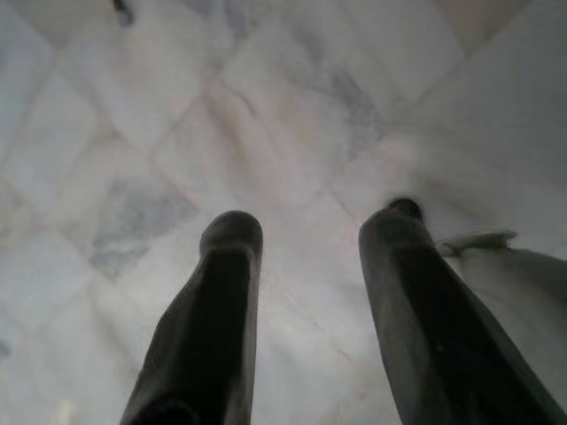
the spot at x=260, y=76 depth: 0.61 metres
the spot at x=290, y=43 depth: 0.60 metres
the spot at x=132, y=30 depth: 0.64 metres
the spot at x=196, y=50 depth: 0.62 metres
